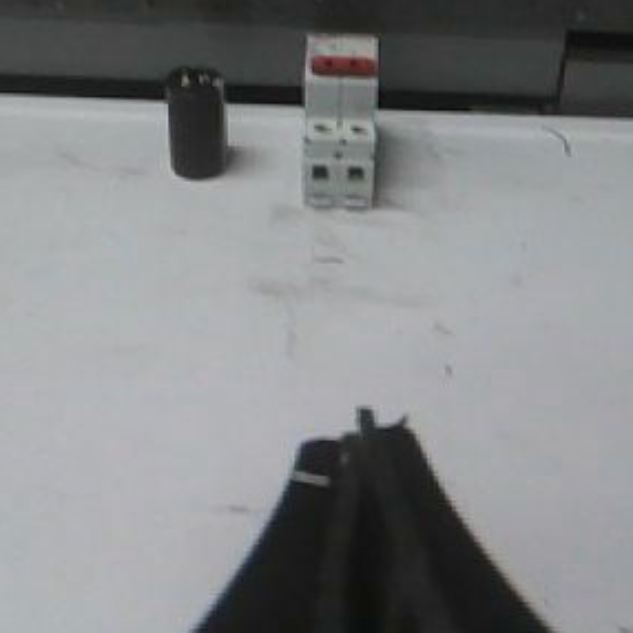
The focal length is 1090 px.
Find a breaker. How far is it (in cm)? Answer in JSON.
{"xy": [341, 63], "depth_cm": 52.0}
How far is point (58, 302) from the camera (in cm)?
48.8
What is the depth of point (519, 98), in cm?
62.9
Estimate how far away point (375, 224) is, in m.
0.541
